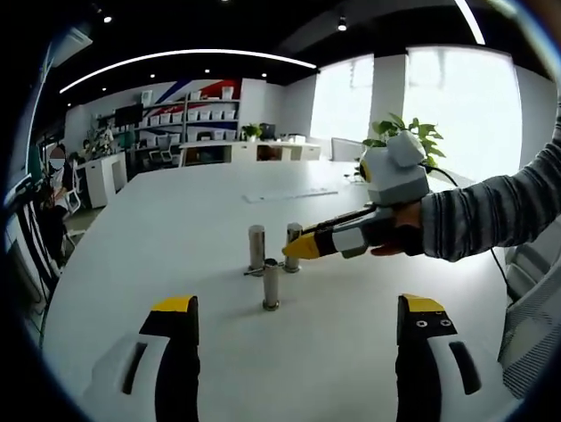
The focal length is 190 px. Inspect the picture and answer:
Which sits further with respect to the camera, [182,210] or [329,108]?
[329,108]

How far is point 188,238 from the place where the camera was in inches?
11.71

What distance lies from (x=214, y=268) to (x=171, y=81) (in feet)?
19.813

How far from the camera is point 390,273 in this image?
23.5 cm

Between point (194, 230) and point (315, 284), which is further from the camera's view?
point (194, 230)

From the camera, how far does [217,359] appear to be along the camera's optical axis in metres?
0.122

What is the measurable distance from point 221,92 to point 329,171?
514.4cm

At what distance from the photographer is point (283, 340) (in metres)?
0.148

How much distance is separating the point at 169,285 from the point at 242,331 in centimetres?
11.5

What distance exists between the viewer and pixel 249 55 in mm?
3581

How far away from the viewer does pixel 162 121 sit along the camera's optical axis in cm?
385.6

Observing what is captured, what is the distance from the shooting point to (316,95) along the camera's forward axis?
3884mm

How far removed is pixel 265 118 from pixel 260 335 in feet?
18.443

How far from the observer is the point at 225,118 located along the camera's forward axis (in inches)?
177.33

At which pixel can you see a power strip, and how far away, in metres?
(286, 195), 0.525 metres

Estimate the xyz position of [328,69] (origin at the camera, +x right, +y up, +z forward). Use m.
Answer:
(1.034, 3.308, 3.383)

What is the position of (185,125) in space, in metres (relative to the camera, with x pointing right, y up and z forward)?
(-2.475, 2.198, 4.077)

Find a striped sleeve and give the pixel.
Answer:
(476, 216)

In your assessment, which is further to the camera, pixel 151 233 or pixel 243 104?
pixel 243 104
